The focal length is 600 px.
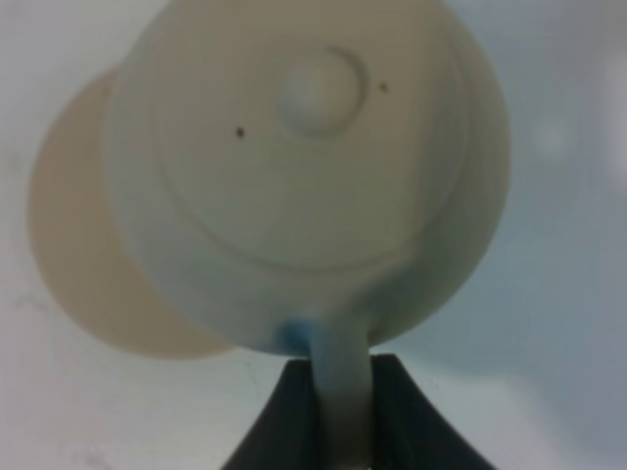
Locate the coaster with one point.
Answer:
(88, 255)

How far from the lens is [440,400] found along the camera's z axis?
0.723ft

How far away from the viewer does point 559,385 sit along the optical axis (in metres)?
0.220

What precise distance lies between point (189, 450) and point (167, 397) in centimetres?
2.1

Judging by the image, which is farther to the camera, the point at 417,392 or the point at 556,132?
the point at 556,132

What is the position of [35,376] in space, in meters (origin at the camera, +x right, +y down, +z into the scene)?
(-0.103, 0.052, 0.222)

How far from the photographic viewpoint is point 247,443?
0.087 metres

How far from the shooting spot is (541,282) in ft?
0.732

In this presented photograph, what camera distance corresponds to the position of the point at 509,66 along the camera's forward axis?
9.08 inches

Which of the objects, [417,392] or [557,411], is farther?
[557,411]

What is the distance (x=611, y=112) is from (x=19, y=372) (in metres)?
0.242

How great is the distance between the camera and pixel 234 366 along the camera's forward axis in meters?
0.222

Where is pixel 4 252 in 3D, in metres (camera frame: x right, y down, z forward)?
(-0.117, 0.006, 0.226)

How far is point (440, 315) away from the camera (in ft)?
0.729

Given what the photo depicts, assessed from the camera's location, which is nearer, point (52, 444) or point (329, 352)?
point (329, 352)

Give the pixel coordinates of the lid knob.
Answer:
[319, 90]

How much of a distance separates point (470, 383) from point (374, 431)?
126mm

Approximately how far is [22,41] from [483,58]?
0.175 m

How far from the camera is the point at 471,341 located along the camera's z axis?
0.726 ft
